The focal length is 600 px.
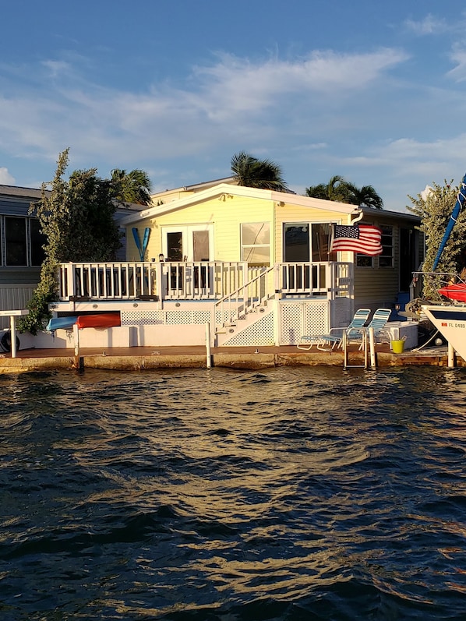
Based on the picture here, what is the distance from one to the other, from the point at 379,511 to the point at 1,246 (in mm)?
14685

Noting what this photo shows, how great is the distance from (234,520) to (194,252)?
13.4 metres

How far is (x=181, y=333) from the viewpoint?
16438 mm

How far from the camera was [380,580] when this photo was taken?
17.1 ft

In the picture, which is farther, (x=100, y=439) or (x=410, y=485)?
(x=100, y=439)

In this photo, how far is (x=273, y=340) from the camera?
52.5 ft

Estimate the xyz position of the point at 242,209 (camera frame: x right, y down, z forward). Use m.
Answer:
(0.29, -3.04, 18.25)

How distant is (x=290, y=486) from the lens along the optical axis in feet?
23.8

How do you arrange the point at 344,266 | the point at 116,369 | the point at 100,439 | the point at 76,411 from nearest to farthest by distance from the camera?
1. the point at 100,439
2. the point at 76,411
3. the point at 116,369
4. the point at 344,266

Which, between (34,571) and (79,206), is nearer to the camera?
(34,571)

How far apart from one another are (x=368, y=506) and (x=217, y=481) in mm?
1910

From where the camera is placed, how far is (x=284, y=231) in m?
18.0

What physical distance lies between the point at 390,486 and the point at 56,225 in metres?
12.8

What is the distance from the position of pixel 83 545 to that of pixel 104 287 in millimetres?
10972

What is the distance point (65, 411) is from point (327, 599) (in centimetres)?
711

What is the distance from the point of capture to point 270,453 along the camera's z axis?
8.55 meters

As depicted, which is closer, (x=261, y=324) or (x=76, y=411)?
(x=76, y=411)

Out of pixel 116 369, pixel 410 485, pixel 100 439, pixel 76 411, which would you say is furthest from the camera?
pixel 116 369

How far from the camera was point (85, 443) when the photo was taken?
9109 mm

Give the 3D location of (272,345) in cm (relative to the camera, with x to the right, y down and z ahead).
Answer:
(104, 93, 1597)

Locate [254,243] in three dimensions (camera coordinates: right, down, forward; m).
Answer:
(0.65, -2.03, 18.30)

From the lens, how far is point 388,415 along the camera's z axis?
409 inches

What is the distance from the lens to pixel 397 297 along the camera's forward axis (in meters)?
21.3
